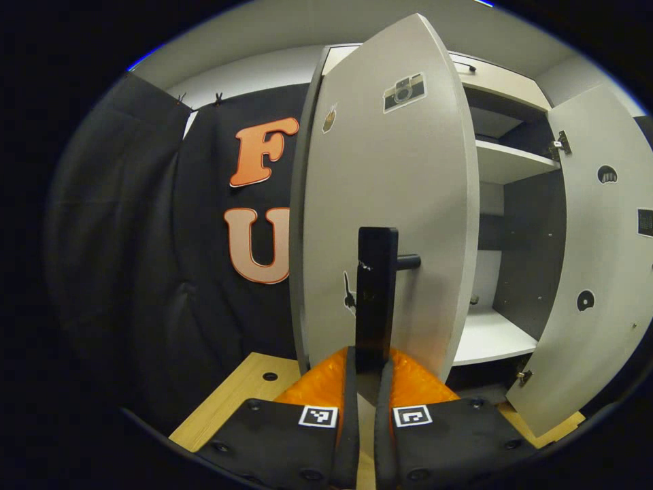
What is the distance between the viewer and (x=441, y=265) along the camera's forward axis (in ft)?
0.35

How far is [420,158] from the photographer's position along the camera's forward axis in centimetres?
11.3

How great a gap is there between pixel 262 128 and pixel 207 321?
0.78 metres

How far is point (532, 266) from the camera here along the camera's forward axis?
28.7 cm

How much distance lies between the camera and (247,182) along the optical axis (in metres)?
0.58

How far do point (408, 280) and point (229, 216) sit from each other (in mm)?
610

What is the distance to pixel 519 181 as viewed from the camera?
325 millimetres

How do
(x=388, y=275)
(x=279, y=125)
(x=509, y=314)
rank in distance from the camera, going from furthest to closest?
(x=279, y=125)
(x=509, y=314)
(x=388, y=275)

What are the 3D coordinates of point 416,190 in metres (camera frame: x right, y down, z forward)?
(0.053, -0.037, 0.118)

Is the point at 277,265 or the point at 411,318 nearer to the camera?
the point at 411,318

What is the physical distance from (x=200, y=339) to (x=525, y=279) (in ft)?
3.47

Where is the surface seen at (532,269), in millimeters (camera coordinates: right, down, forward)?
(407, 57, 285)

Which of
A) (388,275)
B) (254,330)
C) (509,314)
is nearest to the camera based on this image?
(388,275)

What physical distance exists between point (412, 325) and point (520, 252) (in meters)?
0.43

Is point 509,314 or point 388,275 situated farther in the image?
point 509,314

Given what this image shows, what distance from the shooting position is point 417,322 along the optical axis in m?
0.12

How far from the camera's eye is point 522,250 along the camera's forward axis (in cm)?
32.7

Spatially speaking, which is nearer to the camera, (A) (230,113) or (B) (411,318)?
(B) (411,318)

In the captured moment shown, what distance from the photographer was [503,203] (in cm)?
40.0

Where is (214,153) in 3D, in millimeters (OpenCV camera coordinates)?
(-377, -330, 582)

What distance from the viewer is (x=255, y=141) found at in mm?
546

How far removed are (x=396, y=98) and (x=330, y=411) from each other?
0.22m

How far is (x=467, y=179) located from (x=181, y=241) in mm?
864
